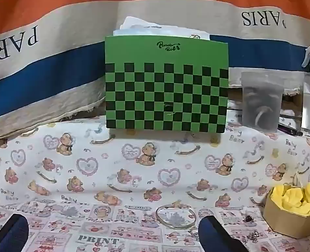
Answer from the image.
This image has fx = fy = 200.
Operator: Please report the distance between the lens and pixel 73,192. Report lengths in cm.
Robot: 31.4 centimeters
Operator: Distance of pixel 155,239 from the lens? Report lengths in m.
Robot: 0.241 meters
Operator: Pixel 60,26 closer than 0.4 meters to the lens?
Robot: yes
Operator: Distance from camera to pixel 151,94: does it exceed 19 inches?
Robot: no
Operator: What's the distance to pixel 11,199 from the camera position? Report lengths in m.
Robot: 0.299 meters
